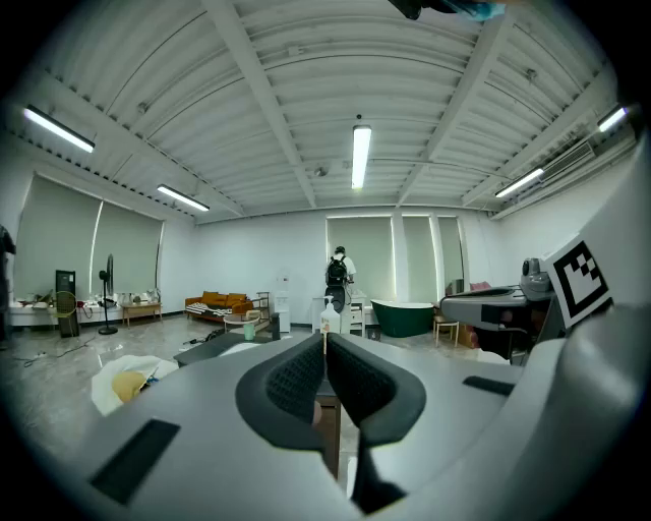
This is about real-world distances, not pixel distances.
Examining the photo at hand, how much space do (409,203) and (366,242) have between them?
145.0cm

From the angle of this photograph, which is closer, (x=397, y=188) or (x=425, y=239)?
(x=397, y=188)

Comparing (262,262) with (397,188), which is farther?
(262,262)

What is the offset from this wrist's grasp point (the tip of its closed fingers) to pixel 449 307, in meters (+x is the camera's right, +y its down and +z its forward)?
(0.146, 0.010, 0.049)

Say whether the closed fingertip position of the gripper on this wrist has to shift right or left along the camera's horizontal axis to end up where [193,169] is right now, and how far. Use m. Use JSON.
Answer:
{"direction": "left", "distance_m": 2.350}

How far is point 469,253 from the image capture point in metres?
3.309

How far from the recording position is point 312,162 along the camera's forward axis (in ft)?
6.902

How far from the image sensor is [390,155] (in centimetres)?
209.6

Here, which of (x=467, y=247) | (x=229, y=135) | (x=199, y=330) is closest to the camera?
(x=229, y=135)

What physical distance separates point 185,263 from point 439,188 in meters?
7.064

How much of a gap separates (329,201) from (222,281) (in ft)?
11.698

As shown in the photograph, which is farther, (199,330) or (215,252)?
(215,252)

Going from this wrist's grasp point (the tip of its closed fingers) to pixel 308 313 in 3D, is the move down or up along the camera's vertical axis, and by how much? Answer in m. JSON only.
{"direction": "down", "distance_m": 1.272}

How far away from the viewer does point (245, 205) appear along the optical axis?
3.648 m

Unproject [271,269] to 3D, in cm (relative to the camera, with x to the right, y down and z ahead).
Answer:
(-138.4, 28.7, 371.2)

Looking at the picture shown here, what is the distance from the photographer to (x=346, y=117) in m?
1.461

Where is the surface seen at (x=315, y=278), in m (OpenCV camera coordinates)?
(-0.253, 0.487, 3.597)

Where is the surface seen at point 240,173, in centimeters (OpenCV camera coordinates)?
(-156.5, -153.6, 239.1)

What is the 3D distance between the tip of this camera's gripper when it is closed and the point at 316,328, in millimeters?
3136

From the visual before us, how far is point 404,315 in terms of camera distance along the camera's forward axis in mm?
2642

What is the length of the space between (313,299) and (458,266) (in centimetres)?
391.9

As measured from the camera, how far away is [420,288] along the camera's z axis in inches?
136.23

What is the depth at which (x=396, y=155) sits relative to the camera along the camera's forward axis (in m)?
2.080

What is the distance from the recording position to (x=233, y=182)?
261.8cm

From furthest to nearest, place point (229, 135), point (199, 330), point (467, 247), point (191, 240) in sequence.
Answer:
1. point (191, 240)
2. point (467, 247)
3. point (199, 330)
4. point (229, 135)

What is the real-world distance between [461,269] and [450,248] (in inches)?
26.04

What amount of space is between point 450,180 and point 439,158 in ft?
2.977
